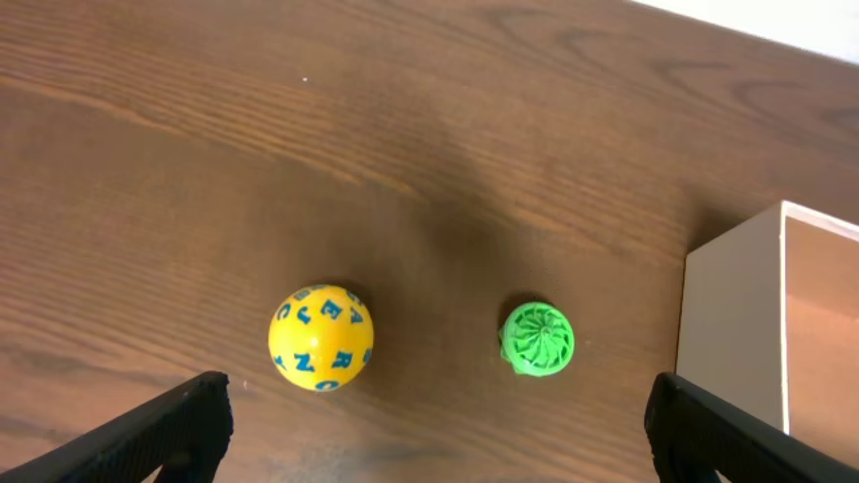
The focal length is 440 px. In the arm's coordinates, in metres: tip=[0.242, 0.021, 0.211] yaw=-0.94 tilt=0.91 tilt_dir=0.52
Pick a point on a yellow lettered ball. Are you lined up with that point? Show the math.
Yellow lettered ball: at (320, 330)
Where the gripper would land if lowered vertically: (383, 433)
Gap right in the picture ≈ -0.042 m
Gap up in the picture ≈ 0.053 m
Picture right, in the arm's axes = (cos(yaw), sin(yaw)) = (cos(-0.94), sin(-0.94)) = (0.590, -0.808)
Picture up, in the arm's axes = (-sin(yaw), cos(yaw)) = (0.808, 0.590)
Move = gap right × picture right + gap up × picture up = -0.042 × (0.590, -0.808) + 0.053 × (0.808, 0.590) = (0.018, 0.065) m
Goal = tip + move = (0.242, 0.021) + (0.018, 0.065) = (0.260, 0.086) m
Length of the move = √(0.018² + 0.065²) = 0.067 m
Lined up (within 0.02 m)? 0.067 ≥ 0.02, so no
